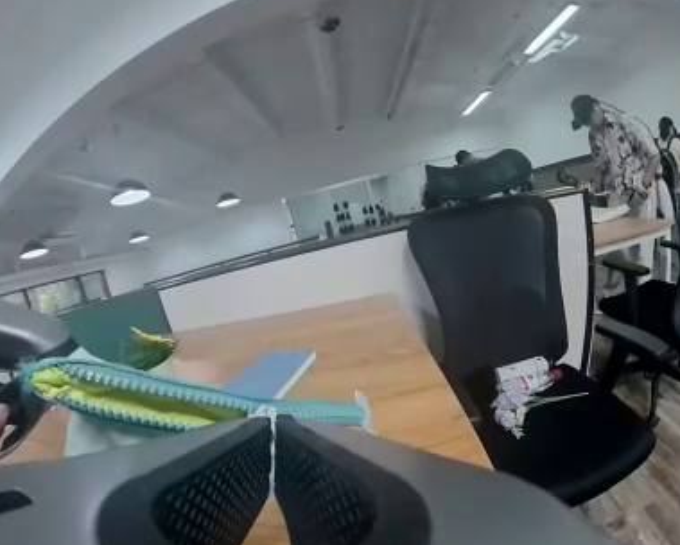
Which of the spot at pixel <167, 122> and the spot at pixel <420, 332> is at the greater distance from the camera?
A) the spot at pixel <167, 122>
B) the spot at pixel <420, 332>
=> A)
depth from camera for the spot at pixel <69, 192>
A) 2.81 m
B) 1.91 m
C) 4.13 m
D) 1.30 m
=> A)
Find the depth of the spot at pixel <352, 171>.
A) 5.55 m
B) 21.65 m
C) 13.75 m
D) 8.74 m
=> A)
